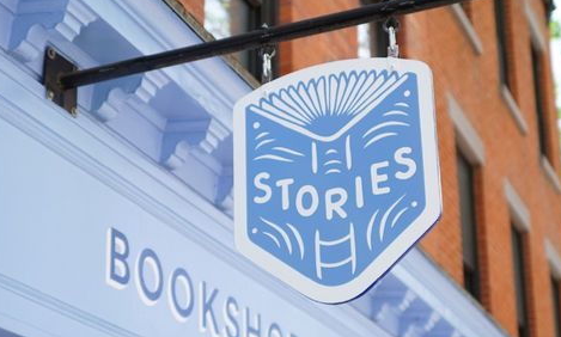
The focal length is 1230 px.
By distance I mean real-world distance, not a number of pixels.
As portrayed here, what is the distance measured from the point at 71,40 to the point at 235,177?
3.70 feet

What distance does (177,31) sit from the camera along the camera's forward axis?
637 cm

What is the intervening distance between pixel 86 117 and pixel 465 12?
9.82 m

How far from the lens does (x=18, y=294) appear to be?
17.6 ft

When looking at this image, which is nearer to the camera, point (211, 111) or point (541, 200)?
point (211, 111)

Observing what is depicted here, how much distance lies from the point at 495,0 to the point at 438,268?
26.2 feet

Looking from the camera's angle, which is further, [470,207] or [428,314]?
[470,207]

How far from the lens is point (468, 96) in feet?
47.2

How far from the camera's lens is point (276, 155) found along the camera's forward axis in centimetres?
531

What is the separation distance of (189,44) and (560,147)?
14725 mm

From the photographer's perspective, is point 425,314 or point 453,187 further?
point 453,187

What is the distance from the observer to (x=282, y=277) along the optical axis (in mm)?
5068

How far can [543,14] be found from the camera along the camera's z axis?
68.3 ft

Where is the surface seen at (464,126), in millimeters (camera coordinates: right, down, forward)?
(2077, -479, 13784)

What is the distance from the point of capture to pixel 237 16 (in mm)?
8857

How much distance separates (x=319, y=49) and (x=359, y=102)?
4271 millimetres

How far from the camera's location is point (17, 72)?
5.65m

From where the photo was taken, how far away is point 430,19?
13015 mm

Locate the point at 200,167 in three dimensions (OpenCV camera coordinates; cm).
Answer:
(-47, 0, 721)

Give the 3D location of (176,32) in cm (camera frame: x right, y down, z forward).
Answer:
(-54, -70, 636)

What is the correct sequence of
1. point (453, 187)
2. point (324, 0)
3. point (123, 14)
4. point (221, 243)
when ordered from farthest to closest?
point (453, 187) > point (324, 0) > point (221, 243) > point (123, 14)

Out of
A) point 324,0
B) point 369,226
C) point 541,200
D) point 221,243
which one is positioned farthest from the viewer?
point 541,200

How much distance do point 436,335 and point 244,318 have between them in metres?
4.12
